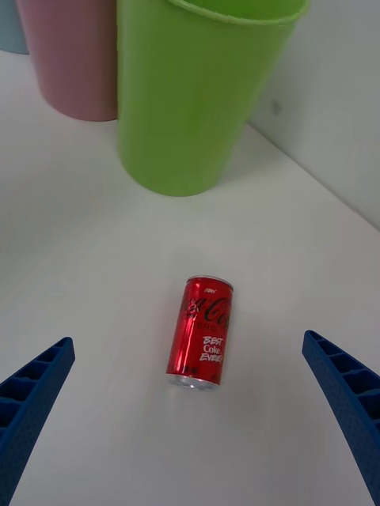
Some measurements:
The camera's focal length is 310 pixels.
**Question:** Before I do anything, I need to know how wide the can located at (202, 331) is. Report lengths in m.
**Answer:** Something like 0.051 m.

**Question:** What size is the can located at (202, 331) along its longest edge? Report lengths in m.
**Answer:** It measures roughly 0.102 m.

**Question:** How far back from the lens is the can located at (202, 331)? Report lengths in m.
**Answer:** Around 0.289 m.

